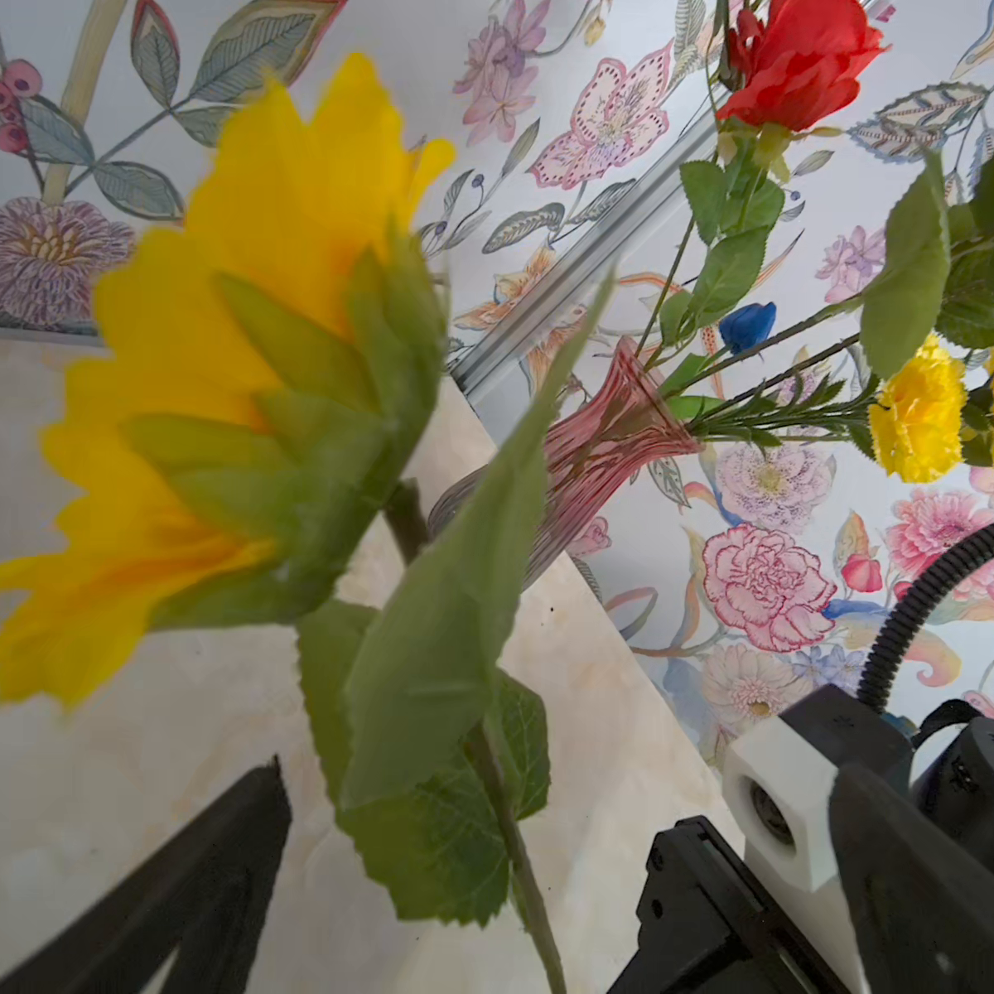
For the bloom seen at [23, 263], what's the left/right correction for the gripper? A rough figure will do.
left by 270 mm
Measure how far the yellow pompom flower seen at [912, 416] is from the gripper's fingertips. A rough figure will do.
249 mm
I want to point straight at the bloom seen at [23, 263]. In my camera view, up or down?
up
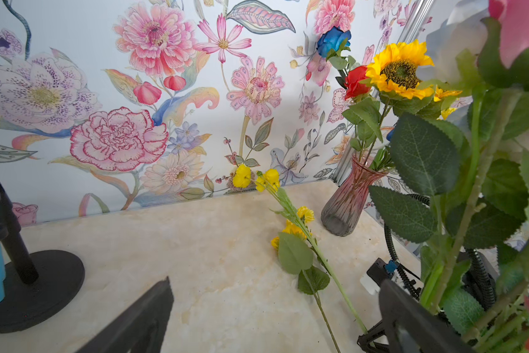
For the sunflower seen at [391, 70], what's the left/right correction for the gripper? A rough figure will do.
right by 160 mm
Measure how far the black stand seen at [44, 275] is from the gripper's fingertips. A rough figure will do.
425 mm
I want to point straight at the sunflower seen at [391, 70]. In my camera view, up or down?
up
